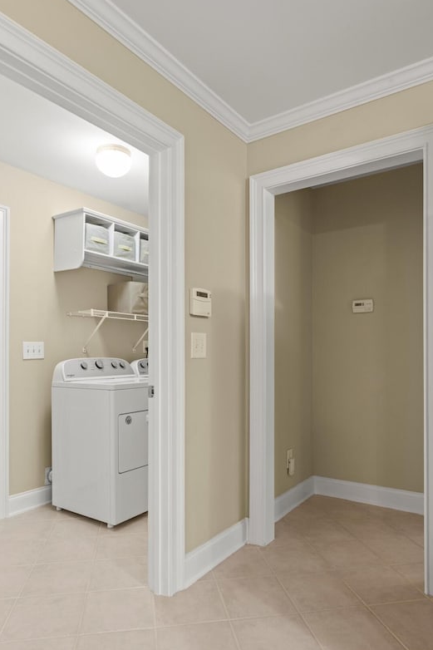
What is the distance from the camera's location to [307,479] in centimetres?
340

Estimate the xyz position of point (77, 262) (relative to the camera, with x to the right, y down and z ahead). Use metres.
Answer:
(-1.02, -0.46, 3.26)

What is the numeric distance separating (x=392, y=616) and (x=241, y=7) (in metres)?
2.49

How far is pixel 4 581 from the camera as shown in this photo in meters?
2.04

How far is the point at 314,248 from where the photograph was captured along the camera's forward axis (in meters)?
3.61

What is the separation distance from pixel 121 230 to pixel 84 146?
0.94 metres

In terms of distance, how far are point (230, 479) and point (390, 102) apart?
2.07 m

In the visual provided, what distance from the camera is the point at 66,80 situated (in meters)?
1.59

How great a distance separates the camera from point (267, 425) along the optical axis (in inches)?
99.3

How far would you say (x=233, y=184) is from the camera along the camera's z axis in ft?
8.38

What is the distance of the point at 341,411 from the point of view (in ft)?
11.2

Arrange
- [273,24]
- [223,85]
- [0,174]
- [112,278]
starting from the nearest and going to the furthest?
[273,24], [223,85], [0,174], [112,278]

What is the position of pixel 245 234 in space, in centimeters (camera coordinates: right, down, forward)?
(17, -52, 263)

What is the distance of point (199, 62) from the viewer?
2084mm

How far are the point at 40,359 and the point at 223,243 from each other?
172cm

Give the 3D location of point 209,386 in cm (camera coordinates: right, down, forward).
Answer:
(-4, 32, 229)

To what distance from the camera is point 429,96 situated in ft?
7.06

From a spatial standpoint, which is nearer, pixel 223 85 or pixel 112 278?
pixel 223 85

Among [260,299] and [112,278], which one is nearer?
[260,299]

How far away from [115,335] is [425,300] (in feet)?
8.63

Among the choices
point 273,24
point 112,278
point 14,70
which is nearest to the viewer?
point 14,70

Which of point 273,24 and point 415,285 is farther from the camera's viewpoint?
point 415,285

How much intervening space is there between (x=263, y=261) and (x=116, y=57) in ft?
3.98
